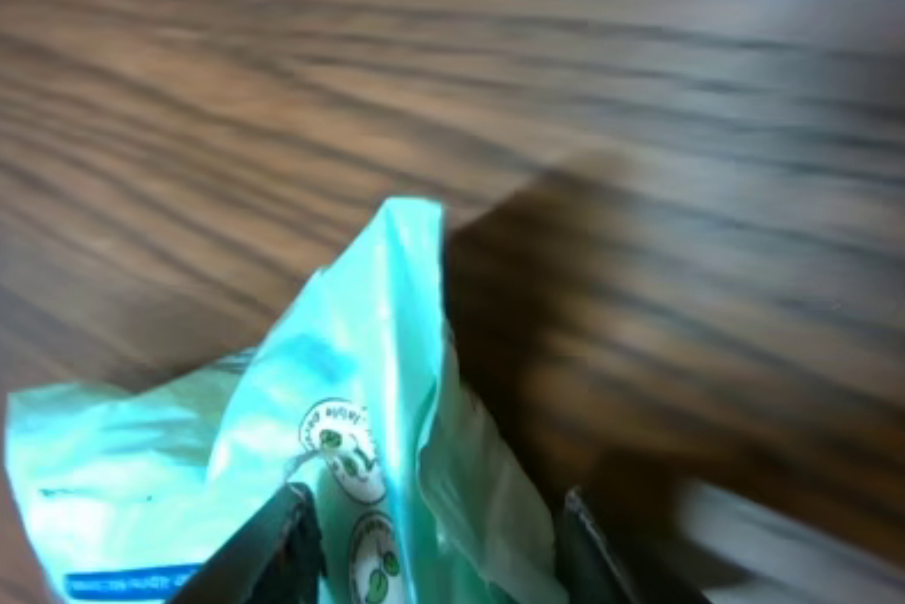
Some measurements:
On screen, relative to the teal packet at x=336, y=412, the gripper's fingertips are lower.
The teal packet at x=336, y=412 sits 2 cm from the gripper's fingertips.
